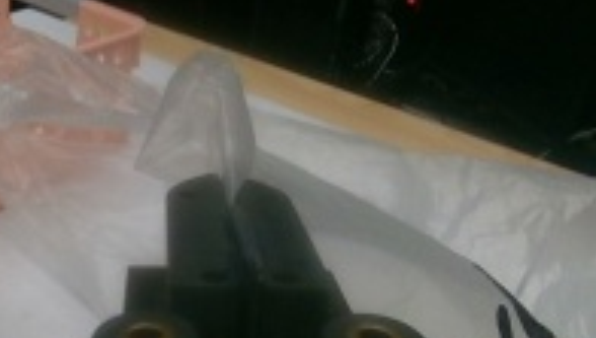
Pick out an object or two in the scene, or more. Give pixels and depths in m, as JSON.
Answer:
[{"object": "bag", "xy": [202, 129], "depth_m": 0.139}]

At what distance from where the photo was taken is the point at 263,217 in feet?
0.319

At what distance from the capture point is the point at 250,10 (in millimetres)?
1497

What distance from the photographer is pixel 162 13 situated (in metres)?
1.618

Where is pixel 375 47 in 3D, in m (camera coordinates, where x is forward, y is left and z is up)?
(2.014, -0.211, 0.348)

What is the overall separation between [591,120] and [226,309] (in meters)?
1.828

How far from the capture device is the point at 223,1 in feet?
5.034

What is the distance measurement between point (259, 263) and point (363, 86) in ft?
6.364

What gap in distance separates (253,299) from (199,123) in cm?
6.9

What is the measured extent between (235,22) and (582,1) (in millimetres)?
824

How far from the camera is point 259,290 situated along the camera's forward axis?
7.7cm

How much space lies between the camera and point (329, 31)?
1.770 metres

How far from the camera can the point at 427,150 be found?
491 millimetres

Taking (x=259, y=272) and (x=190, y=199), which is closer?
(x=259, y=272)

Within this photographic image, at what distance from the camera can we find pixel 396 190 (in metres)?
0.402

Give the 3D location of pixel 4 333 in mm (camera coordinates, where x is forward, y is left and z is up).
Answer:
(271, 129, -72)

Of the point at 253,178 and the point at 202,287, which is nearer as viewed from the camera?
the point at 202,287

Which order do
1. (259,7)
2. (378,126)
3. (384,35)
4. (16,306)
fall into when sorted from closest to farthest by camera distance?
(16,306), (378,126), (259,7), (384,35)
